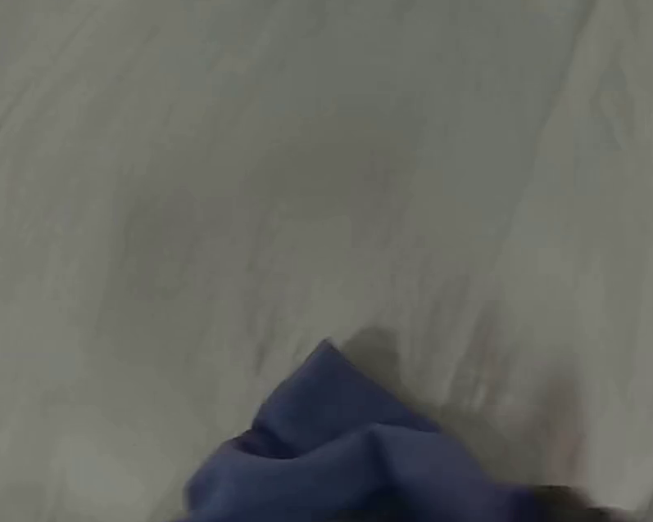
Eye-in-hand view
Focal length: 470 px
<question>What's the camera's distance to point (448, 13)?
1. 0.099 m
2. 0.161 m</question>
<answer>2</answer>
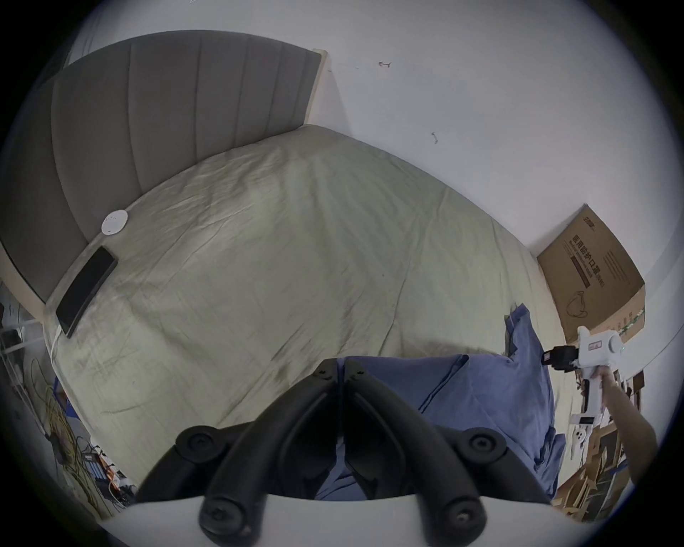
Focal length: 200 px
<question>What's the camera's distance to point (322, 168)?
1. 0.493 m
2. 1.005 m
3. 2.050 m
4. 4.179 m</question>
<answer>1</answer>
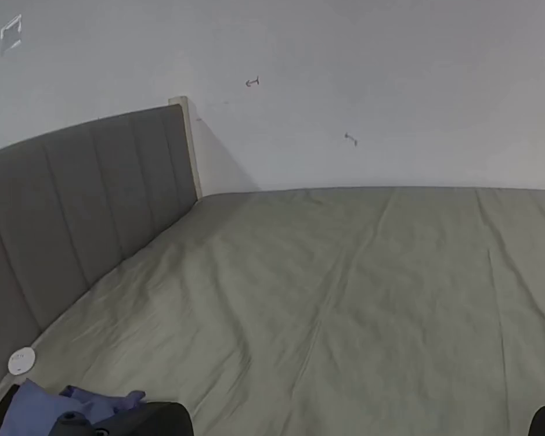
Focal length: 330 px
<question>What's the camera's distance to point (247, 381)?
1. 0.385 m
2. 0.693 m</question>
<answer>1</answer>
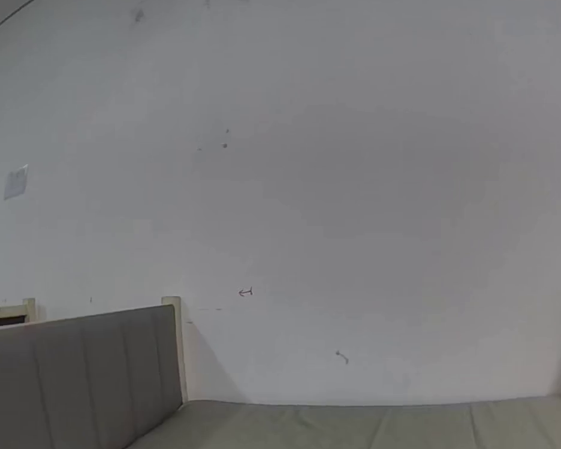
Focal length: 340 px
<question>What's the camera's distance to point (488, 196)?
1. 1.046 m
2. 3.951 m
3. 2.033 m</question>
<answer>1</answer>
